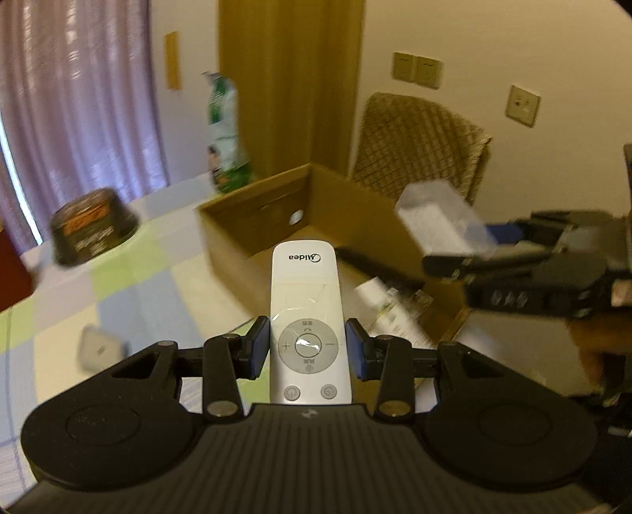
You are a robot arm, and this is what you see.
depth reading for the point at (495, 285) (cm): 13
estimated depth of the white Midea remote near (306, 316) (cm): 15
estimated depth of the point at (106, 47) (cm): 84
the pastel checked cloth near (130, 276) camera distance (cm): 44
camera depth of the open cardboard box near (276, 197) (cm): 46
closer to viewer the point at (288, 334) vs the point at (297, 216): point at (288, 334)
